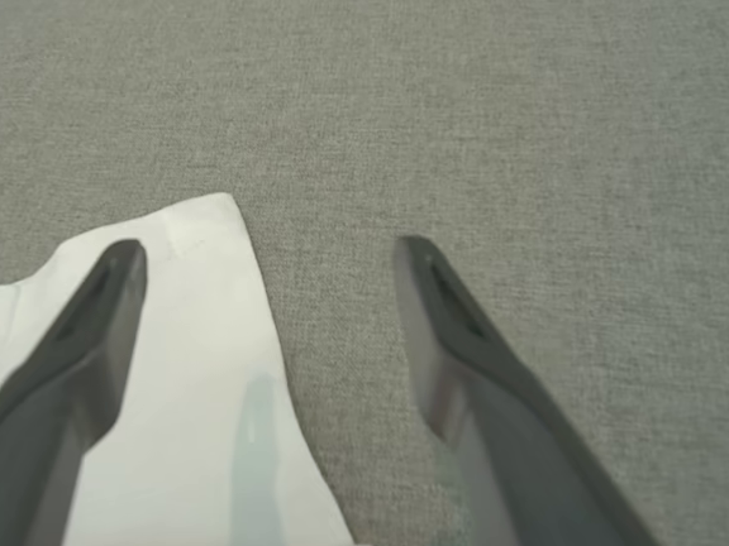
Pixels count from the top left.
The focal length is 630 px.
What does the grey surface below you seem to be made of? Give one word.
Fabric
Can you tell me whether the spot at pixel <198, 413> or the point at <510, 442> is closer to the camera? Reply in plain English.
It's the point at <510, 442>.
Estimate depth: the point at <390, 330>. Reply in plain English.
Maybe 18.8 centimeters.
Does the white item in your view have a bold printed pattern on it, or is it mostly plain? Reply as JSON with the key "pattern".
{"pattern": "mostly plain"}
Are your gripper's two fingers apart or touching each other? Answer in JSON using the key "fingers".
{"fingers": "apart"}
